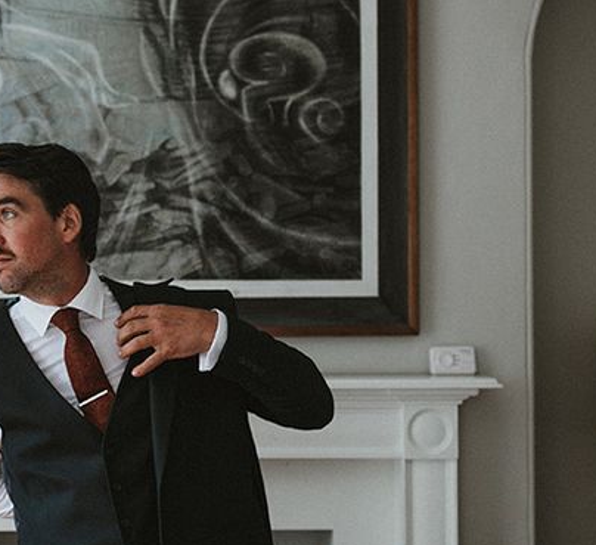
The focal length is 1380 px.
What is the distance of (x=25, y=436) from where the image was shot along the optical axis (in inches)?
86.1

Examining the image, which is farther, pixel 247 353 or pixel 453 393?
pixel 453 393

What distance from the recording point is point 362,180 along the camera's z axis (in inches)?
146

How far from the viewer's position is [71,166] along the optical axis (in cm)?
218

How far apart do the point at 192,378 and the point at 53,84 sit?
1.67 metres

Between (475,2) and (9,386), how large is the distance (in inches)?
79.4

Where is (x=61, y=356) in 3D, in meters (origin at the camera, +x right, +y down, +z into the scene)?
(-0.38, 0.14, 2.24)

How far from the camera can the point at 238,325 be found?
215 centimetres

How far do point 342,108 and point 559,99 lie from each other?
0.76m

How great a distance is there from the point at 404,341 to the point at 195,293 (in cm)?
151

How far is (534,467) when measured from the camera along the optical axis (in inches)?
157

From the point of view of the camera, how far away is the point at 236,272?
3.69m

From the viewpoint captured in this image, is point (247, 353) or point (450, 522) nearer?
point (247, 353)

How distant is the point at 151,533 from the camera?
2.14 metres

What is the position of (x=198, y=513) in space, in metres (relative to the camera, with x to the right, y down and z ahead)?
(-0.15, 0.37, 2.14)

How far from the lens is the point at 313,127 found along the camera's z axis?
12.1 feet

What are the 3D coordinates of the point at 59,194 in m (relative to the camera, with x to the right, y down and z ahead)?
(-0.37, -0.12, 2.15)

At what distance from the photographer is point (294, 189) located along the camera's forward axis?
3.70m

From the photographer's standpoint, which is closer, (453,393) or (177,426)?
(177,426)

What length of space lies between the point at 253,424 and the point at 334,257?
1.61 feet

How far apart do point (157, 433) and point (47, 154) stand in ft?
1.54
